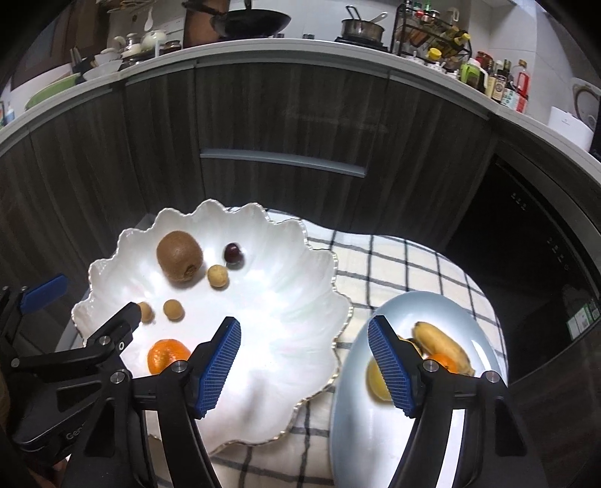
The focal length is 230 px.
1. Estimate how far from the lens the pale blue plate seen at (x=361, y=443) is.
Close to 6.4in.
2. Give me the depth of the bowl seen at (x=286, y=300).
Depth: 10.4in.
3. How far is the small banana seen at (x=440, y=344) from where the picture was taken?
It's about 8.6in away.
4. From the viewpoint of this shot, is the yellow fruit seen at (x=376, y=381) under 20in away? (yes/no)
Yes
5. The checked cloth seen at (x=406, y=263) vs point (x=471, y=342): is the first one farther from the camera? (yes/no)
Yes
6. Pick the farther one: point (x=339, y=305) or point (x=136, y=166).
Point (x=136, y=166) is further away.
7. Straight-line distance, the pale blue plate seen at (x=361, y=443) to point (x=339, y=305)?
It comes to 5.6in.
